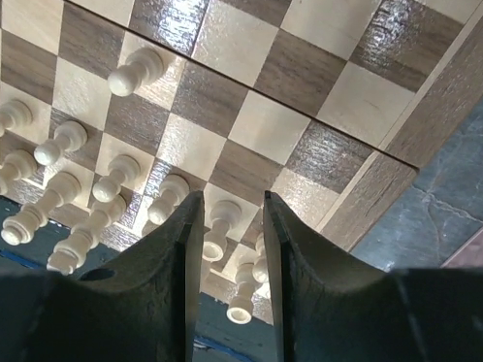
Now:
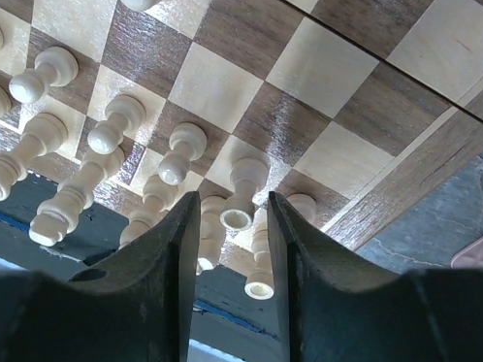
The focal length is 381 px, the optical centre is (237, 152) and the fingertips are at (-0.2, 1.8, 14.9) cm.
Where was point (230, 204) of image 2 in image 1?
[207, 238]
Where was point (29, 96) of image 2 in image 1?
[48, 159]
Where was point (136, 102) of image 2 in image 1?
[131, 160]
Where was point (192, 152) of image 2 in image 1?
[176, 198]
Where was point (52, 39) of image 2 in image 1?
[68, 115]
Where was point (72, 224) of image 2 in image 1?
[80, 260]
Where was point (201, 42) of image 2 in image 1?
[176, 112]
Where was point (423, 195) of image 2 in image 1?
[370, 226]
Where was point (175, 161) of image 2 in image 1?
[160, 206]
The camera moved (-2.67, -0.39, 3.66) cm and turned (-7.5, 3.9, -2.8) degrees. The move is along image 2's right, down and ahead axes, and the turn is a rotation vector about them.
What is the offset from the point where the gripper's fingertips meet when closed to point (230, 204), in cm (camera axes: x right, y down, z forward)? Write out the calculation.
Same point in image 1: (207, 238)
Lens distortion: small
Corrected for the turn = (207, 238) rotated by (7.5, -3.9, 2.8) degrees = (179, 185)
Disparity in x = 179 - 230 = -51 px
Pixels from centre = 179 - 237 = -58 px
Depth = (focal length · move right - pixels from centre · move ahead) / disparity = (381 · (-2.67) - (-58) · 3.66) / (-51) = (-1017.27 - (-212.28)) / (-51) = -804.99 / (-51) = 15.8 cm
Right of the camera = (x - centre x) · depth / focal length = (230 - 237) · 15.8 / 381 = -0.3 cm
Down from the camera = (y - centre y) · depth / focal length = (204 - 152) · 15.8 / 381 = 2.2 cm
From the fingertips = (right, down, depth) - fingertips = (-0.3, 2.2, 15.8) - (-0.2, 1.8, 14.9) = (-0.1, 0.4, 0.9) cm
Between the fingers? yes
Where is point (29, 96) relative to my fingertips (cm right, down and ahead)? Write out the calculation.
Same point in image 1: (48, 159)
Lens distortion: small
Corrected for the turn = (48, 159) rotated by (7.5, -3.9, 2.8) degrees = (14, 98)
Disparity in x = 14 - 29 = -15 px
Pixels from centre = 14 - 237 = -223 px
Depth = (focal length · move right - pixels from centre · move ahead) / disparity = (381 · (-2.67) - (-223) · 3.66) / (-15) = (-1017.27 - (-816.18)) / (-15) = -201.09 / (-15) = 13.4 cm
Right of the camera = (x - centre x) · depth / focal length = (29 - 237) · 13.4 / 381 = -7.3 cm
Down from the camera = (y - centre y) · depth / focal length = (96 - 152) · 13.4 / 381 = -2.0 cm
From the fingertips = (right, down, depth) - fingertips = (-7.3, -2.0, 13.4) - (-0.2, 1.8, 14.9) = (-7.1, -3.8, -1.5) cm
Between the fingers? no
